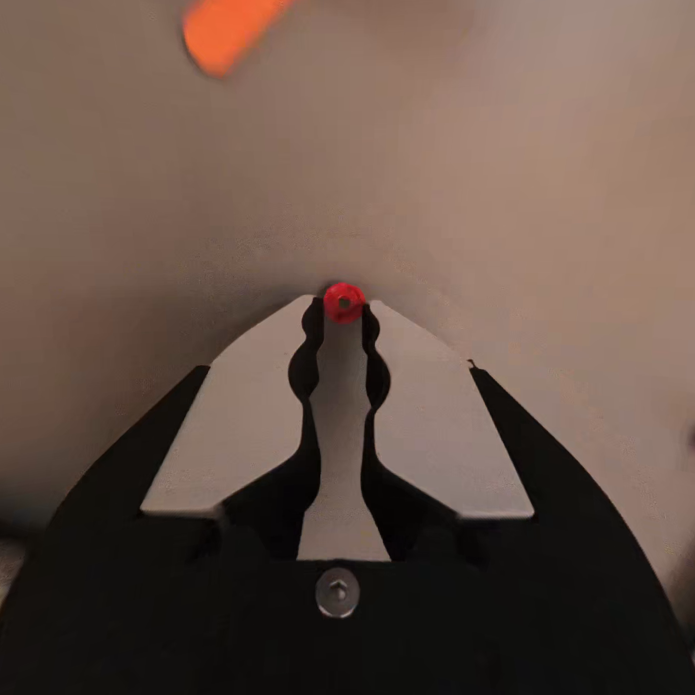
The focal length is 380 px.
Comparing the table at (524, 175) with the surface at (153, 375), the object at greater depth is the surface at (153, 375).
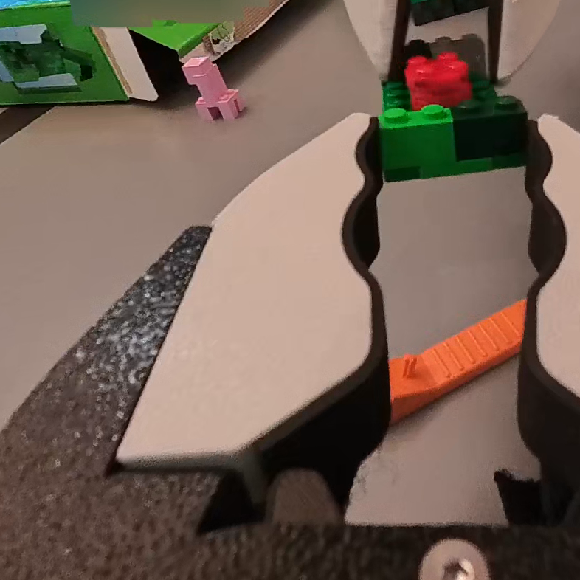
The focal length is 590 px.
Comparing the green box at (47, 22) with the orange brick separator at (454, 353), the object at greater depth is the green box.
